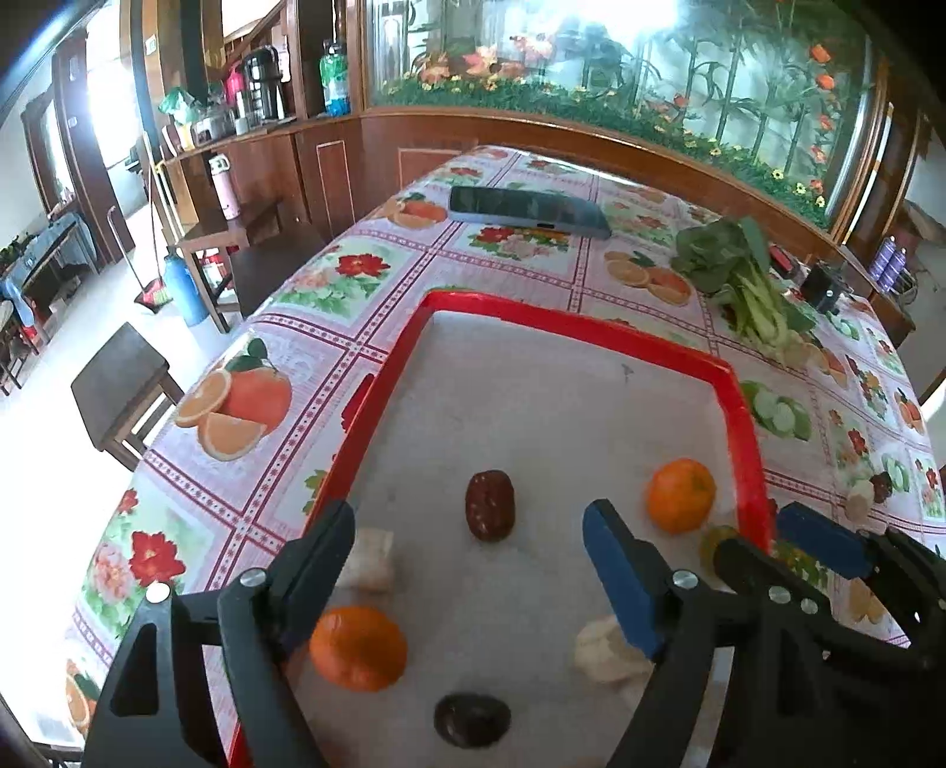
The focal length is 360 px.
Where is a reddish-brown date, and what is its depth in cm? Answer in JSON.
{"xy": [489, 505], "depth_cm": 14.5}
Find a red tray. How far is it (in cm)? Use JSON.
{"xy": [568, 321], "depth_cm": 20.0}
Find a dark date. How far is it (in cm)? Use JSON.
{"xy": [472, 718], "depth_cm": 9.1}
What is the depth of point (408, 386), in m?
0.193
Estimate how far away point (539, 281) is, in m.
0.265
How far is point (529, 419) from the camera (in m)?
0.188
